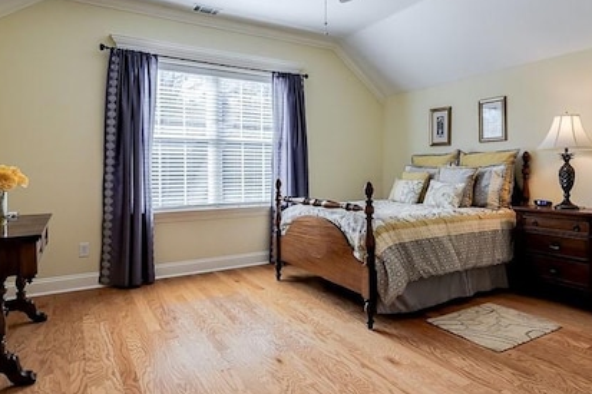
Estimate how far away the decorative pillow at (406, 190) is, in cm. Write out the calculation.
Edges: (390, 191), (422, 191)
Actual size ≈ 33.8 cm
Size in the image = 422 − 390 = 32 px
Focal length ≈ 410 px
Distance = focal length × actual size / size in the image = 410 × 33.8 / 32 = 433.1 cm
